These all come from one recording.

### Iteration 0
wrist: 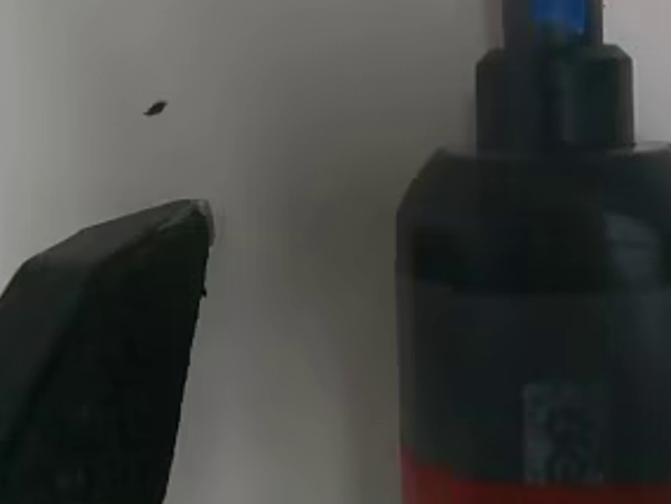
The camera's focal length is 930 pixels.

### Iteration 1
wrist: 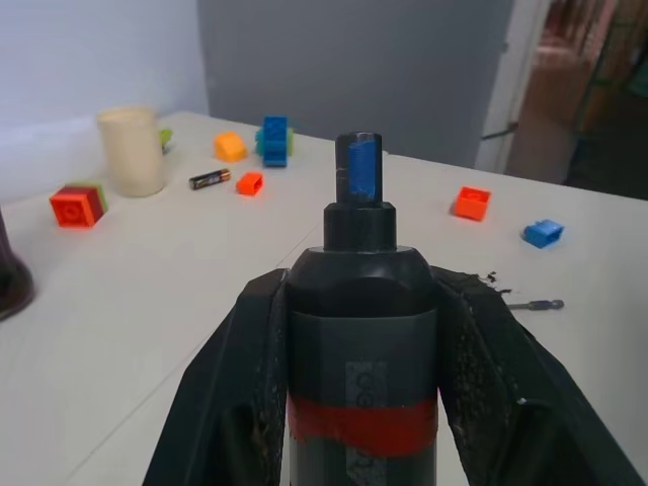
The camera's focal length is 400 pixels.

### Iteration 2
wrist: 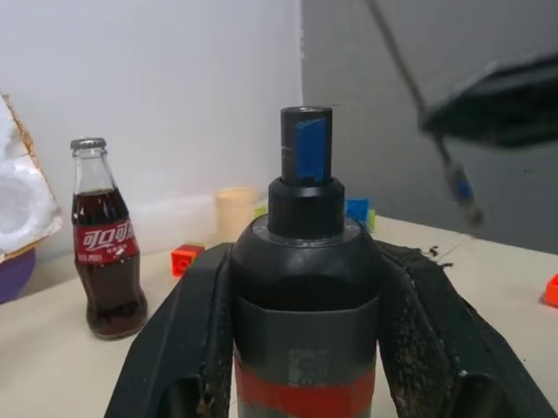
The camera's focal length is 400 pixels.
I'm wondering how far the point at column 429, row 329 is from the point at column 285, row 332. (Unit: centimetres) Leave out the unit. 3
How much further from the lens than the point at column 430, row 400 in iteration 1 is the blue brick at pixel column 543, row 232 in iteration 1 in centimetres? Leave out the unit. 28
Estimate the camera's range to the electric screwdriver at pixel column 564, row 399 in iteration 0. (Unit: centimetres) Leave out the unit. 8
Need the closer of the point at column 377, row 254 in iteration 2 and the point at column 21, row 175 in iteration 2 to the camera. point at column 377, row 254 in iteration 2
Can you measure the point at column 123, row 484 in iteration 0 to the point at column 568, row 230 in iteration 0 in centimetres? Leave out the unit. 4
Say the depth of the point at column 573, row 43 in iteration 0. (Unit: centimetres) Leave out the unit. 9
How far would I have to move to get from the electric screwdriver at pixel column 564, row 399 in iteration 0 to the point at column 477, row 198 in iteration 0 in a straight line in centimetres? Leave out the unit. 2
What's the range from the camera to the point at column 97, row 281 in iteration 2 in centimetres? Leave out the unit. 34
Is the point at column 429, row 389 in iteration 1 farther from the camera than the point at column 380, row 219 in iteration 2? no
